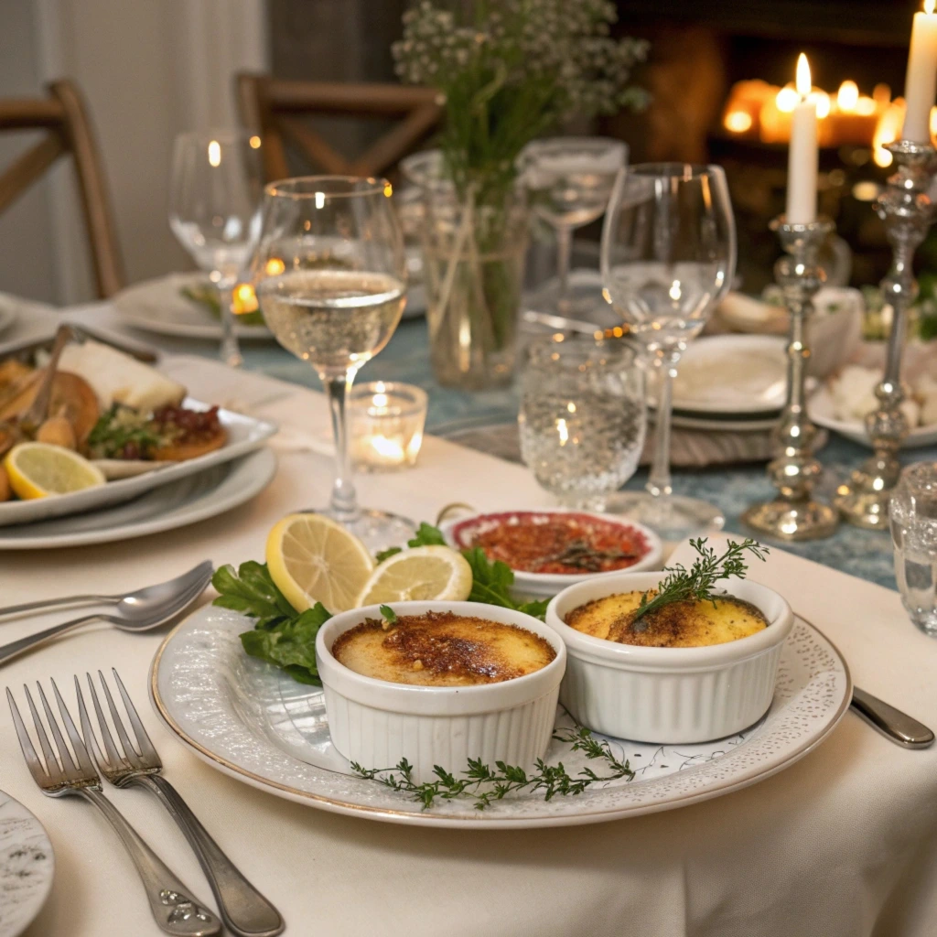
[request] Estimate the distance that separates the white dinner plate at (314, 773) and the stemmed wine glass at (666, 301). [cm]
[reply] The direct distance between the white dinner plate at (314, 773) and the stemmed wine glass at (666, 301) works out to 41.4 cm.
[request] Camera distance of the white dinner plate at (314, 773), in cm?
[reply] The camera sees the white dinner plate at (314, 773) at a depth of 69.5 cm.
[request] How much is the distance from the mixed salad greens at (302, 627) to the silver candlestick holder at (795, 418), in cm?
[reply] A straight line from the mixed salad greens at (302, 627) to the silver candlestick holder at (795, 418) would be 34.7 cm long.
